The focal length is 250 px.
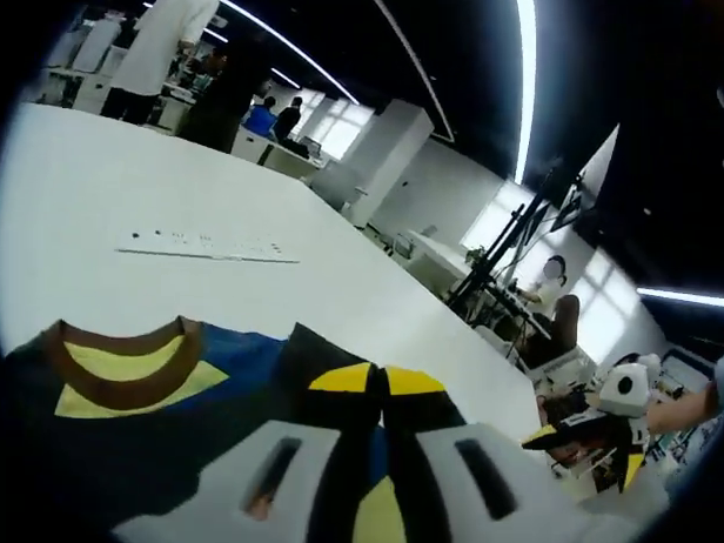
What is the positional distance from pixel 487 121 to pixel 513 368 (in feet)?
12.920

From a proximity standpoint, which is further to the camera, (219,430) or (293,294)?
(293,294)

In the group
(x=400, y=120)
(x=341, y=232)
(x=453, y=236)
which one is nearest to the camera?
(x=341, y=232)

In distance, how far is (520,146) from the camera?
2.517 metres

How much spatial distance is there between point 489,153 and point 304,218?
473.2cm

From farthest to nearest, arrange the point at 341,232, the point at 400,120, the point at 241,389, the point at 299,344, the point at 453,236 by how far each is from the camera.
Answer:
the point at 453,236, the point at 400,120, the point at 341,232, the point at 299,344, the point at 241,389

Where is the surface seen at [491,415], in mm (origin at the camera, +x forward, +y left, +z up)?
(304, -201, -231)

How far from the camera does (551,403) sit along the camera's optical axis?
728 millimetres

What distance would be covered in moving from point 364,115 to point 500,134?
10.473 feet

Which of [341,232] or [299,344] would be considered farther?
[341,232]

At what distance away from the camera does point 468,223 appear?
14.303 feet

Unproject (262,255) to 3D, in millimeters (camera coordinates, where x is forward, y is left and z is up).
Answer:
(339, 144, 22)

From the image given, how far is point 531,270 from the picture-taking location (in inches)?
151.20

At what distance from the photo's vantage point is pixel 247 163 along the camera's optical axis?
744mm

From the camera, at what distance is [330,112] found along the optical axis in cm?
533.1

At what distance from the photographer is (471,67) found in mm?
2040

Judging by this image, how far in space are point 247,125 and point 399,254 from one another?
2296mm

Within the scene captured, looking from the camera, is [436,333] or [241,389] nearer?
[241,389]

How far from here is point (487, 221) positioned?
4.220 meters

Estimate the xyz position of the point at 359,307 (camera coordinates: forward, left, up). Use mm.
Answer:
(387, 5, -56)

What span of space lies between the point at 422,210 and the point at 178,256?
4846 millimetres

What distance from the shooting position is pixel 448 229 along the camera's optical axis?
14.796 feet

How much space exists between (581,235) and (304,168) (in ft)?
16.430
